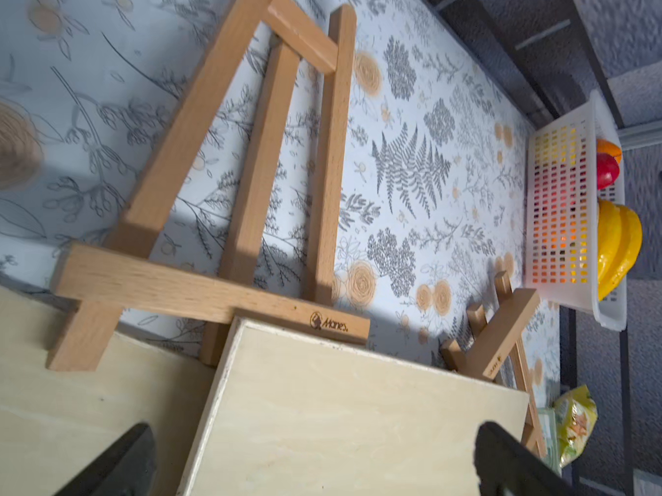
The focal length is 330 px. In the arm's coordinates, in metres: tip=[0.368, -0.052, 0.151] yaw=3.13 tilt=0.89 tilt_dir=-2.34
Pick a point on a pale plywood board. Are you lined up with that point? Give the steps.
Pale plywood board: pixel (337, 435)
Going straight down, the gripper lands at: (170, 365)
Gap right in the picture ≈ 0.096 m
Gap up in the picture ≈ -0.047 m
Picture right, in the arm's axes = (cos(yaw), sin(yaw)) = (cos(3.13), sin(3.13)) = (-1.000, 0.012)
Picture up, in the arm's axes = (-sin(yaw), cos(yaw)) = (-0.012, -1.000)
Move = gap right · picture right + gap up · picture up = 0.096 · (-1.000, 0.012) + (-0.047) · (-0.012, -1.000) = (-0.095, 0.048) m
New position = tip + move = (0.368, -0.052) + (-0.095, 0.048) = (0.273, -0.004) m
Length of the move = √((-0.095)² + 0.048²) = 0.106 m
Lined up (within 0.02 m)? 0.106 ≥ 0.02, so no
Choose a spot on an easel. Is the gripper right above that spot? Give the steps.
Easel: pixel (96, 275)
Going straight down, the gripper lands at: (170, 365)
Gap right in the picture ≈ -0.045 m
Gap up in the picture ≈ 0.045 m
Picture right, in the arm's axes = (cos(yaw), sin(yaw)) = (cos(3.13), sin(3.13)) = (-1.000, 0.012)
Picture up, in the arm's axes = (-sin(yaw), cos(yaw)) = (-0.012, -1.000)
Move = gap right · picture right + gap up · picture up = -0.045 · (-1.000, 0.012) + 0.045 · (-0.012, -1.000) = (0.044, -0.046) m
New position = tip + move = (0.368, -0.052) + (0.044, -0.046) = (0.412, -0.098) m
Length of the move = √(0.044² + (-0.046)²) = 0.064 m
Lined up (within 0.02 m)? 0.064 ≥ 0.02, so no
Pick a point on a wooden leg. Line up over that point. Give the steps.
Wooden leg: pixel (249, 214)
Going straight down, the gripper lands at: (170, 365)
Gap right in the picture ≈ 0.044 m
Gap up in the picture ≈ 0.089 m
Picture right, in the arm's axes = (cos(yaw), sin(yaw)) = (cos(3.13), sin(3.13)) = (-1.000, 0.012)
Picture up, in the arm's axes = (-sin(yaw), cos(yaw)) = (-0.012, -1.000)
Move = gap right · picture right + gap up · picture up = 0.044 · (-1.000, 0.012) + 0.089 · (-0.012, -1.000) = (-0.045, -0.088) m
New position = tip + move = (0.368, -0.052) + (-0.045, -0.088) = (0.323, -0.140) m
Length of the move = √((-0.045)² + (-0.088)²) = 0.099 m
Lined up already (within 0.02 m)? 0.099 ≥ 0.02, so no
